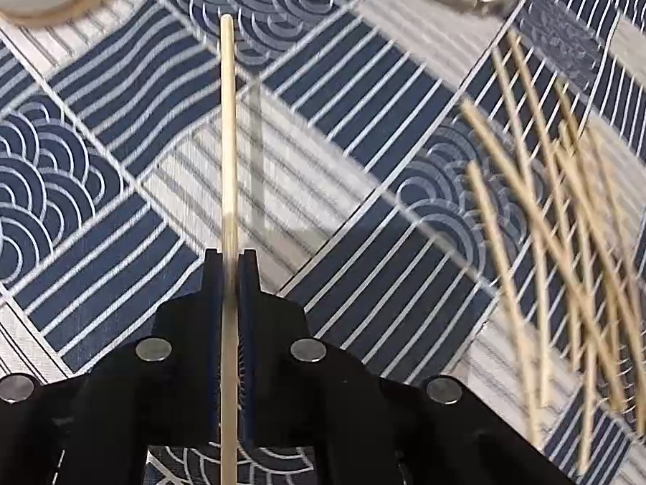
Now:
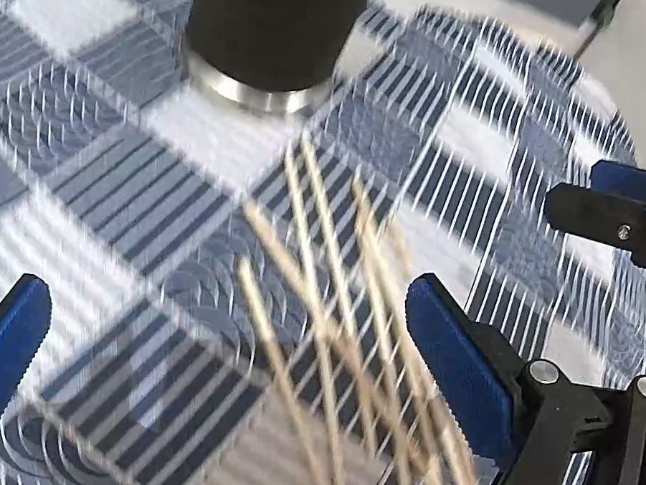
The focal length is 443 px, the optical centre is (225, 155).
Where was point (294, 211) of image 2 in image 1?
[507, 110]
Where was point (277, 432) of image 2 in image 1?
[499, 343]
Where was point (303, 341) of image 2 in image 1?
[523, 247]
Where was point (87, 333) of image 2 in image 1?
[324, 238]
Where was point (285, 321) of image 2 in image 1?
[508, 224]
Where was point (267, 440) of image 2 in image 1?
[489, 352]
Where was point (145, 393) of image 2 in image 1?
[385, 300]
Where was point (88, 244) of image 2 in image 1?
[317, 144]
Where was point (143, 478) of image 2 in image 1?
hidden
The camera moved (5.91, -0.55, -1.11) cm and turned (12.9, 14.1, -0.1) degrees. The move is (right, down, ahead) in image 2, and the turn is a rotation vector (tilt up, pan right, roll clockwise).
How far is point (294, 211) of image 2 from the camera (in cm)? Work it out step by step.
In image 1: (507, 110)
Lens distortion: too large to triangulate
Estimated depth ≈ 24.4 cm
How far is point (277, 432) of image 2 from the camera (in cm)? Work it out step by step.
In image 1: (499, 343)
Lens distortion: too large to triangulate
Estimated depth ≈ 16.8 cm
